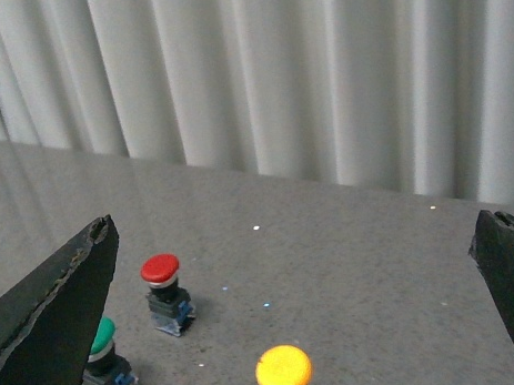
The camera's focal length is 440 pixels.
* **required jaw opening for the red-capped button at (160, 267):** 3.6 cm
